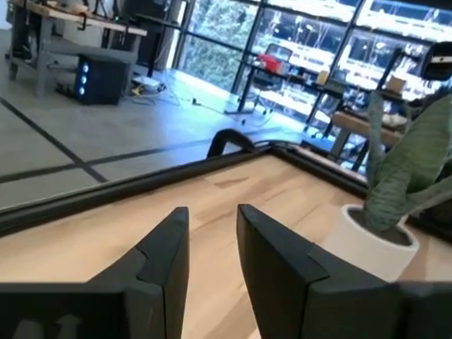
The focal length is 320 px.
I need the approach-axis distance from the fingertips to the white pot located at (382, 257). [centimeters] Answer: 22 cm
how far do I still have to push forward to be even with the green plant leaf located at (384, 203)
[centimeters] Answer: 24 cm
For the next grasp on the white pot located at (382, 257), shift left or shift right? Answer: right
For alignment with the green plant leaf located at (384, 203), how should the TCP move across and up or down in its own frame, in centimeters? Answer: right: 23 cm / down: 12 cm
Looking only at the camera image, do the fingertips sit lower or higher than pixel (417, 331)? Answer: higher
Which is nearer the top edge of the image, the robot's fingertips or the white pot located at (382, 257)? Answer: the robot's fingertips
